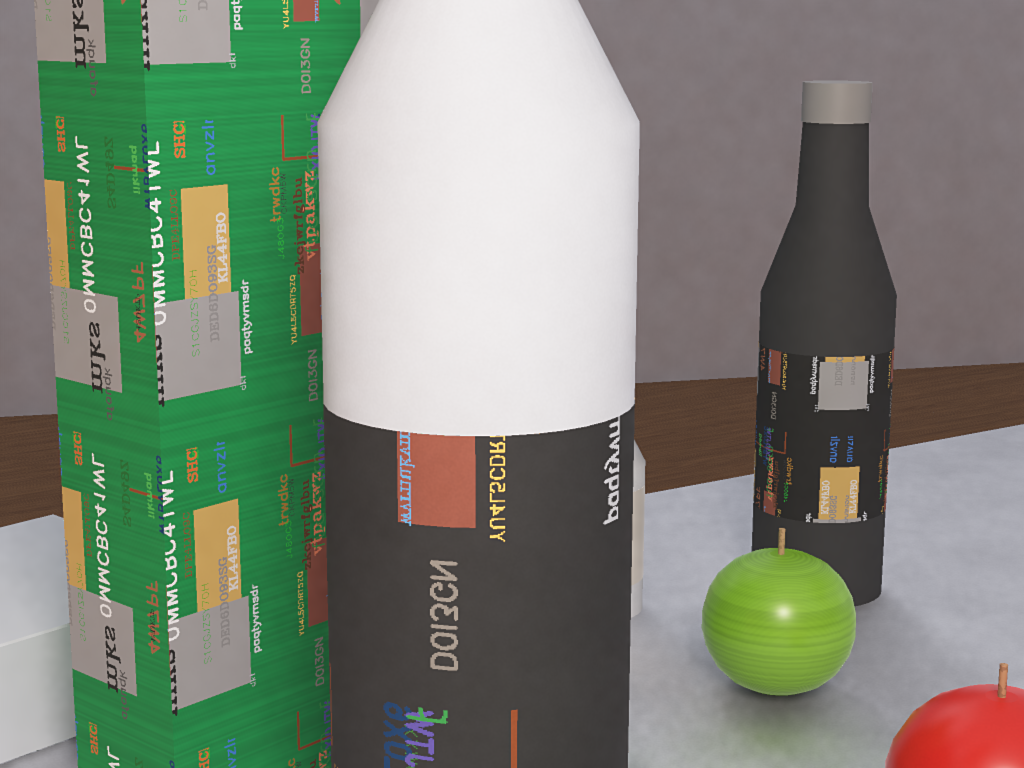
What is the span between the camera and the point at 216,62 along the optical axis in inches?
20.13

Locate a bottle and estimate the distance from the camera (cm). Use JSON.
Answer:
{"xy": [827, 354], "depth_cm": 73.8}

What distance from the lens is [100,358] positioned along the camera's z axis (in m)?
0.530

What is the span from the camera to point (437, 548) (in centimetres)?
44.8

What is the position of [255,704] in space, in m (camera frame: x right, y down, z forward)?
(-0.084, 0.106, 0.562)

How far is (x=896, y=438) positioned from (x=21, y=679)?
326.3 centimetres

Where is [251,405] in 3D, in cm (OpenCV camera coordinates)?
(-8.3, 0.7, 54.2)

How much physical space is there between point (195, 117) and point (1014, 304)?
4192 millimetres

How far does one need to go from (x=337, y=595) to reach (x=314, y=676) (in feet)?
0.375

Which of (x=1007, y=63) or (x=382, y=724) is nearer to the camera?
(x=382, y=724)

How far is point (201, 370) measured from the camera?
524mm

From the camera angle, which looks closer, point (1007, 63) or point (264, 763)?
point (264, 763)

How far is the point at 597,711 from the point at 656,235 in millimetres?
3742

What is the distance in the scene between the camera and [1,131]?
3748 mm

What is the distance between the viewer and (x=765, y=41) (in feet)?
13.568

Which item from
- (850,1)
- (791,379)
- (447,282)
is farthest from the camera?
(850,1)

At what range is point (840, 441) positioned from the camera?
0.747 m

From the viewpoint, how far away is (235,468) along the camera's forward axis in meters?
0.540
